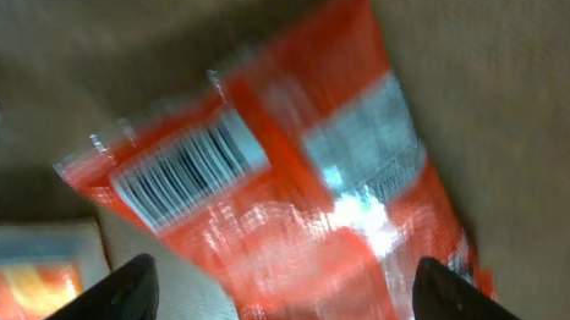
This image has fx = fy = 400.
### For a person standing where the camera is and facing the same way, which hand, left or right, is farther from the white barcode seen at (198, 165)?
right

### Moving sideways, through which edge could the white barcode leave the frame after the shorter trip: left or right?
left

